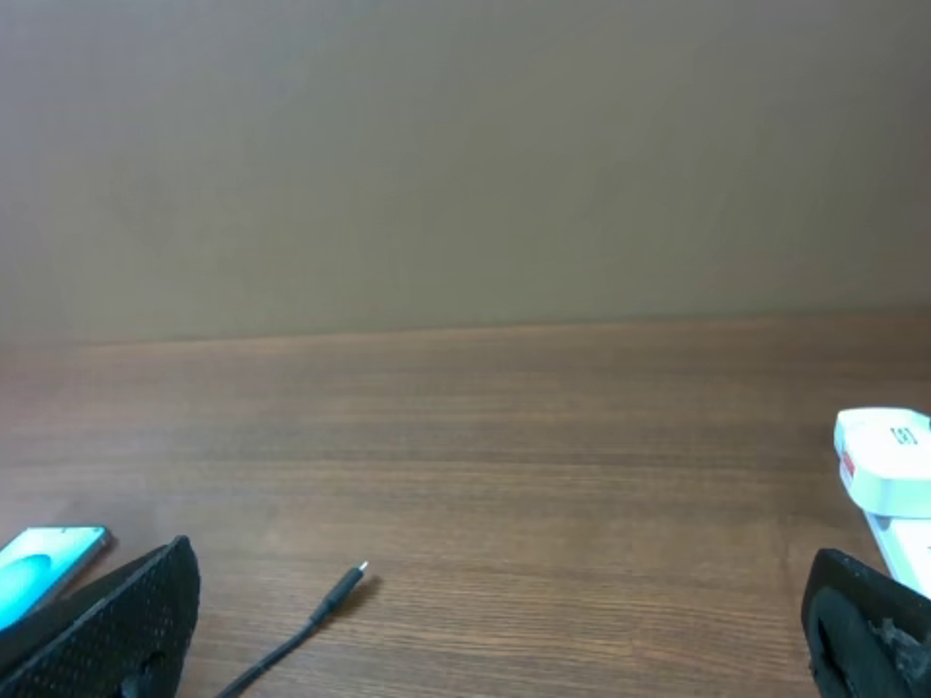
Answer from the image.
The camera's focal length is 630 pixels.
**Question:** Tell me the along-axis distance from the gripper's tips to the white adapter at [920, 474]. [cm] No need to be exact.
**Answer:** Approx. 17 cm.

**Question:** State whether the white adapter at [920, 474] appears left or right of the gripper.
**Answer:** The answer is right.

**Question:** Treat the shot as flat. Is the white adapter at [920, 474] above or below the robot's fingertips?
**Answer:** In the shot, the white adapter at [920, 474] is above the robot's fingertips.

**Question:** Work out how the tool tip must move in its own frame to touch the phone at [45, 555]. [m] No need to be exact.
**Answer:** It's 0.29 m left, 0.21 m down and 0.23 m forward in the gripper's frame.

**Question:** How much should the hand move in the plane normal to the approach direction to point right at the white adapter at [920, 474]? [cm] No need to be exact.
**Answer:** Go 20 cm right and 11 cm down.

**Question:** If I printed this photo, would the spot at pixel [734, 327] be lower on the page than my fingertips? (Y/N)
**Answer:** N.

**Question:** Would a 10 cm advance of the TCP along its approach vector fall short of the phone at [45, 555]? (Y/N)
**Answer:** Y

